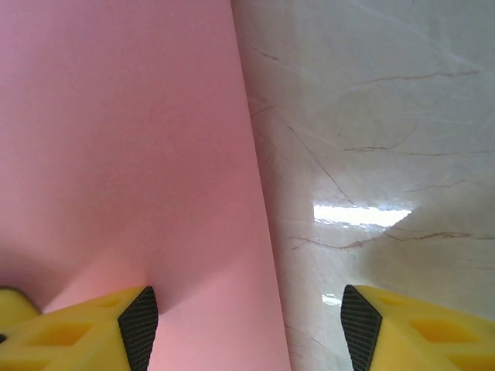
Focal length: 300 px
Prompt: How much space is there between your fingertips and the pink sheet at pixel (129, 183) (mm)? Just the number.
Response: 50

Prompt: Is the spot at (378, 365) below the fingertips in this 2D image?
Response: yes

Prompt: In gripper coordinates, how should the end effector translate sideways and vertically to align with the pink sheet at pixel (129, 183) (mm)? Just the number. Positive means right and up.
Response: (-33, 36)

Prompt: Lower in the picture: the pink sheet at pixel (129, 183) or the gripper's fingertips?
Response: the gripper's fingertips

